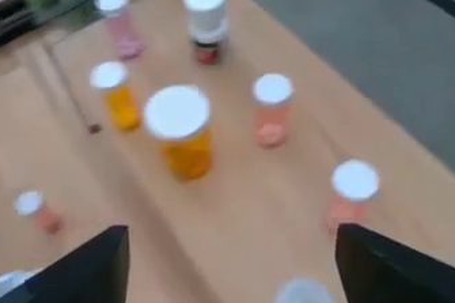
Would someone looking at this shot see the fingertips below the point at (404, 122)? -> Yes.
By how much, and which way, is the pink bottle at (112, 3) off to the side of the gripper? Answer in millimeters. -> That's 81 millimeters to the left.
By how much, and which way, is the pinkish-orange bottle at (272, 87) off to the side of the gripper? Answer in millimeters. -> That's 43 millimeters to the right.
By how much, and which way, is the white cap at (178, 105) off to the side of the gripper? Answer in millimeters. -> That's 22 millimeters to the left.
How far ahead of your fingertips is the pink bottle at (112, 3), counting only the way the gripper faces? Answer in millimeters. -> 304 millimeters along the approach axis.
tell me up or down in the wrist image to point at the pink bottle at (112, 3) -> Shift up.
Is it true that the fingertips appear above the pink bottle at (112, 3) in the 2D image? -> No.
